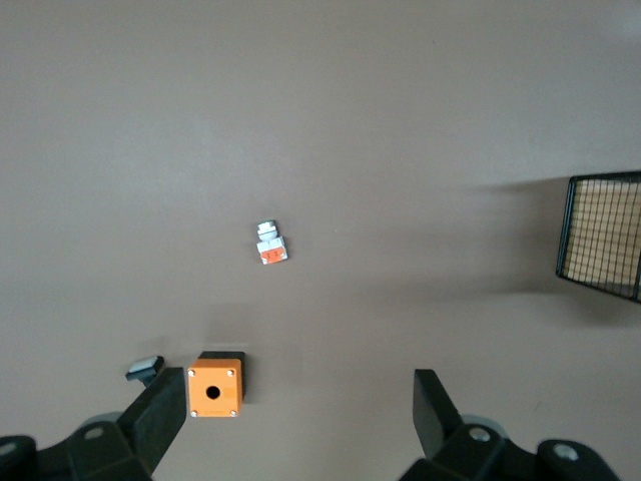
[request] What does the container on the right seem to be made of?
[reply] It seems to be made of black wire mesh.
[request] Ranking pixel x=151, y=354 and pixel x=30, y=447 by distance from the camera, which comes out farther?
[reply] Of pixel x=151, y=354 and pixel x=30, y=447, the one farther from the camera is pixel x=151, y=354.
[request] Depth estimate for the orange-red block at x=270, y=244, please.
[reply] From the lens, the orange-red block at x=270, y=244 is about 578 mm away.
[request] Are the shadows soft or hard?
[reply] Mostly soft
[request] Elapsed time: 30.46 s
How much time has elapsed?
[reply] The elapsed time is 30.46 s.
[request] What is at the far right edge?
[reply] A black mesh basket
